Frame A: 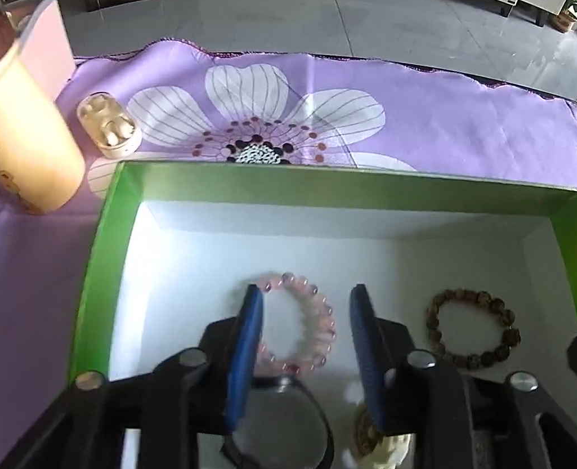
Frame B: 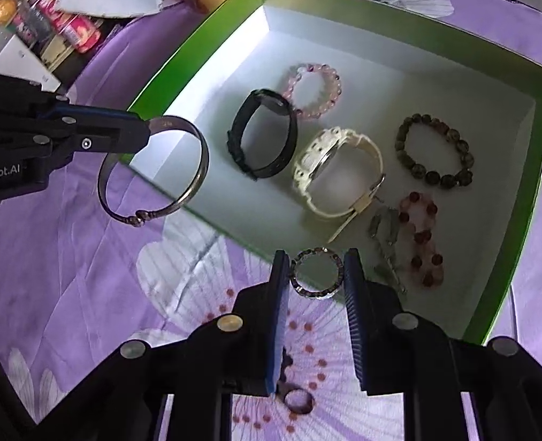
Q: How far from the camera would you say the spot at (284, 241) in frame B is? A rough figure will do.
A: About 24 cm
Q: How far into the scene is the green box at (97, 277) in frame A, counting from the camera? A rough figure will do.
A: About 14 cm
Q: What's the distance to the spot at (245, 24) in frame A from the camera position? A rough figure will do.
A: About 109 cm
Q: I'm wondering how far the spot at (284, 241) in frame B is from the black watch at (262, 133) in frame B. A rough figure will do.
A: About 10 cm
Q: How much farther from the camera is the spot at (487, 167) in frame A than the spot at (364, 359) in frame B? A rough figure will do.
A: 19 cm
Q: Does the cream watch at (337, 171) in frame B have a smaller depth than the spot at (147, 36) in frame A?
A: Yes
